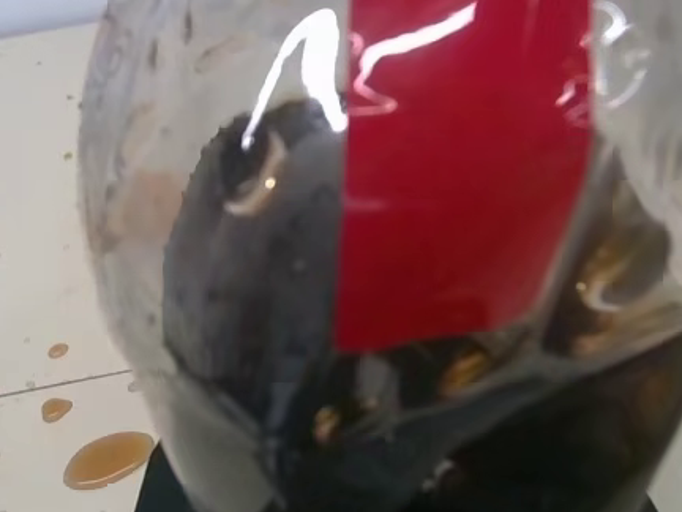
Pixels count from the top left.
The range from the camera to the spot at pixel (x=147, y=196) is 16.5 cm.
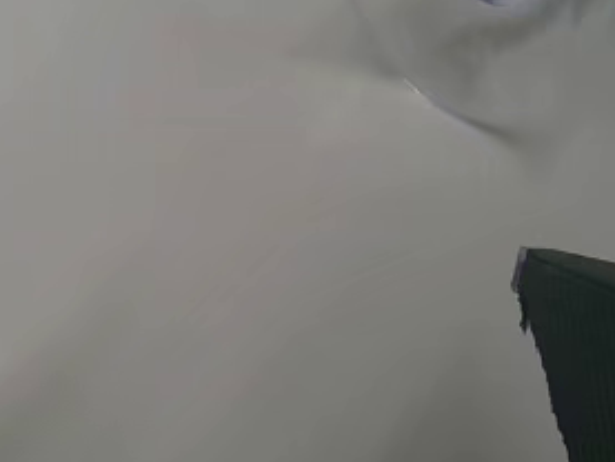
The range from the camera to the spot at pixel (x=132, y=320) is 17.1 cm.
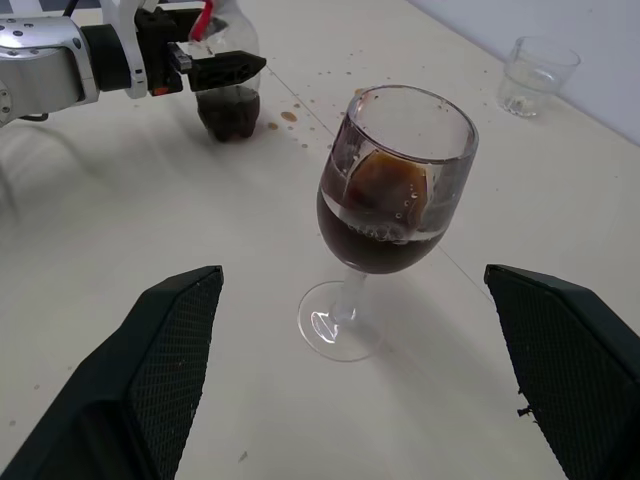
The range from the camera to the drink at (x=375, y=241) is 17.8 cm.
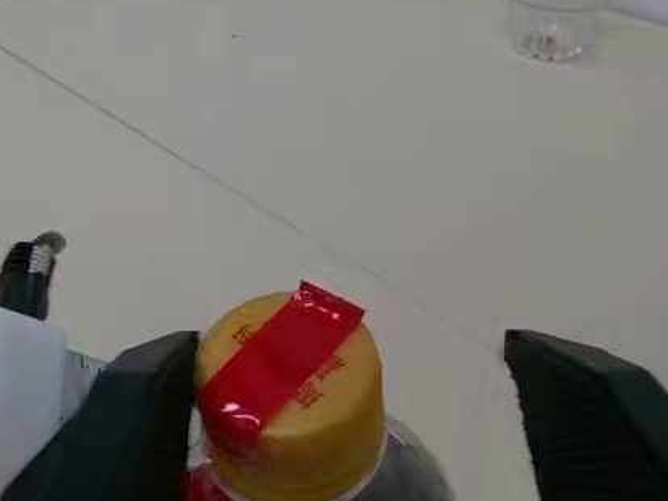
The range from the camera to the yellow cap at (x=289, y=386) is 8.7 cm.
